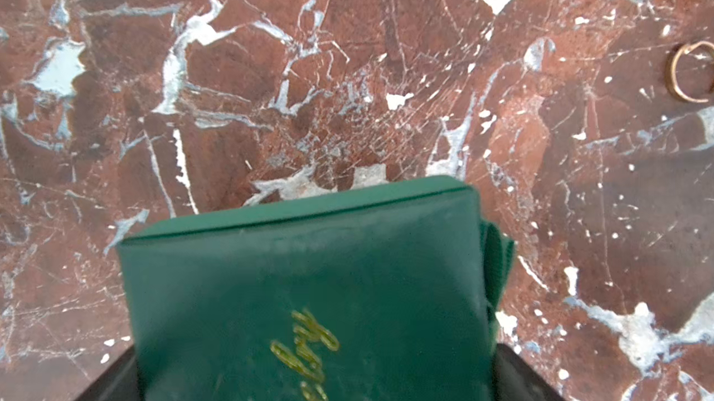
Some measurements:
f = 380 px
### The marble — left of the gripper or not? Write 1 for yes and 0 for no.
1

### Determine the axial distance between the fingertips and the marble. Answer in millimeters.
76

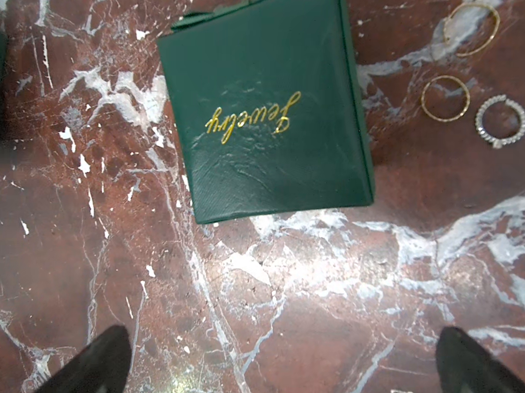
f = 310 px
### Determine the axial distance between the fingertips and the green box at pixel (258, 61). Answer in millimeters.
69

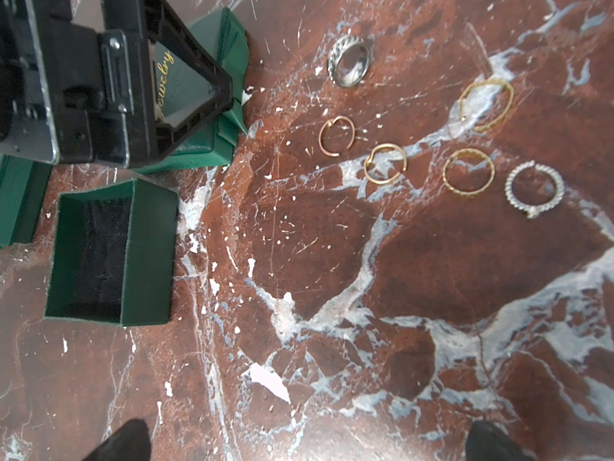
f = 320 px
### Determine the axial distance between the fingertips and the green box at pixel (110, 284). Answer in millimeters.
121

